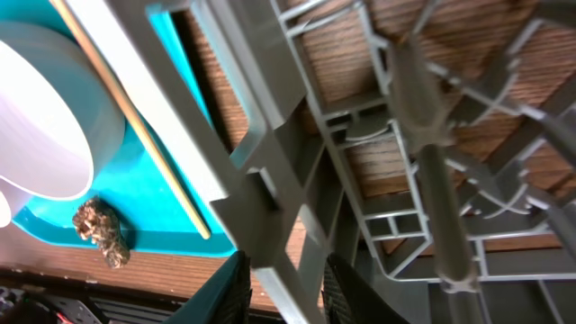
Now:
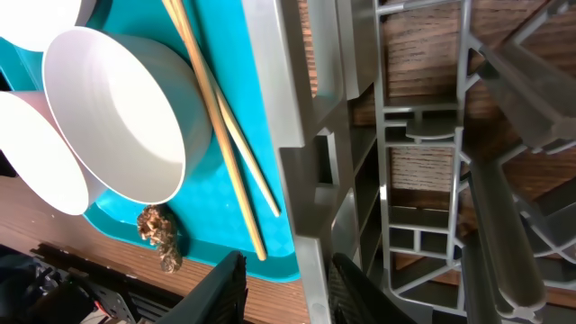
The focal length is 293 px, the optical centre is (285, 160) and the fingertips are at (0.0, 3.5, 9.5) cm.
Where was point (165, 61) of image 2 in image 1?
[50, 47]
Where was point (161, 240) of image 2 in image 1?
[102, 237]
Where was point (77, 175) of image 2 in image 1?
out of view
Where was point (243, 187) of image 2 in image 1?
[171, 170]
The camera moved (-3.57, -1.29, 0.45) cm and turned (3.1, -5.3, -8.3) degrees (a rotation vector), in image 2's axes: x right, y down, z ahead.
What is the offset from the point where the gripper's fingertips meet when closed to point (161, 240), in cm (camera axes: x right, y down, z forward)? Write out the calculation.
In image 1: (102, 237)
Lens distortion: small
With the camera's turn undone = (102, 237) rotated by (-3.1, 5.3, 8.3) degrees = (126, 225)
Parallax in x = 126 - 161 = -35 px
Pixels from centre = 126 - 285 = -159 px
Depth = (focal length · move right - pixels from centre · move ahead) / parallax = (293 · (-3.57) - (-159) · 0.45) / (-35) = (-1046.01 - (-71.55)) / (-35) = -974.46 / (-35) = 27.8 cm
Right of the camera = (x - centre x) · depth / focal length = (161 - 285) · 27.8 / 293 = -11.8 cm
Down from the camera = (y - centre y) · depth / focal length = (240 - 160) · 27.8 / 293 = 7.6 cm
From the fingertips = (right, down, depth) - fingertips = (-11.8, 7.6, 27.8) - (0.0, 3.5, 9.5) = (-11.8, 4.1, 18.3) cm
Is that point where the fingertips would close? no
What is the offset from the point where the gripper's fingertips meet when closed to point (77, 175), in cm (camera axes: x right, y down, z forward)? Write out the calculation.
In image 1: out of view, so can't triangulate
Estimated depth ≈ 23.6 cm
Right of the camera = (x - centre x) · depth / focal length = (77 - 285) · 23.6 / 293 = -16.8 cm
Down from the camera = (y - centre y) · depth / focal length = (175 - 160) · 23.6 / 293 = 1.2 cm
From the fingertips = (right, down, depth) - fingertips = (-16.8, 1.2, 23.6) - (0.0, 3.5, 9.5) = (-16.8, -2.3, 14.1) cm
Is that point where the fingertips would close? no
